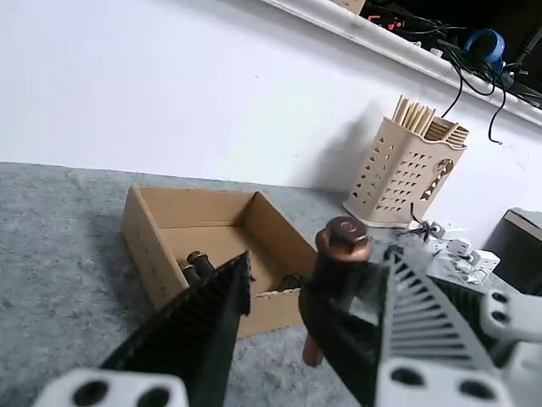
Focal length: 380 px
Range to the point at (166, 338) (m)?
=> ~0.090 m
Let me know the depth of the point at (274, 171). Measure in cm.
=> ~61.5 cm
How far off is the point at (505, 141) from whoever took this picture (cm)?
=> ~92.9 cm
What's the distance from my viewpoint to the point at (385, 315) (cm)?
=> ~9.0 cm
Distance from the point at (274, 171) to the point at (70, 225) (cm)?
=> ~32.8 cm
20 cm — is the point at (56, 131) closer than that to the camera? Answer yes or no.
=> no
